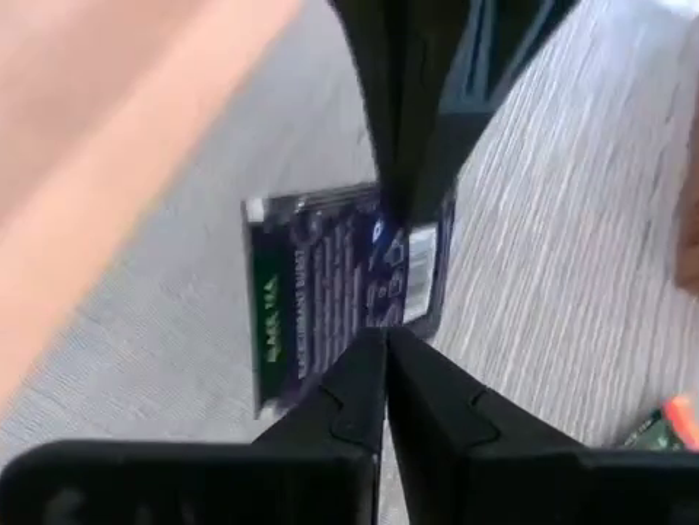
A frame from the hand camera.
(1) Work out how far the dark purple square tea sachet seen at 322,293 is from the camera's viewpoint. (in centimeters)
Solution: 12.4 cm
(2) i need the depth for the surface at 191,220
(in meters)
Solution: 0.190 m
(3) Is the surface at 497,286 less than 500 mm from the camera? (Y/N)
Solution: Y
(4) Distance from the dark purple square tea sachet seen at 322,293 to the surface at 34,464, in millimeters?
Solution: 92 mm
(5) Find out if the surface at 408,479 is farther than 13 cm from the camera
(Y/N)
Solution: N
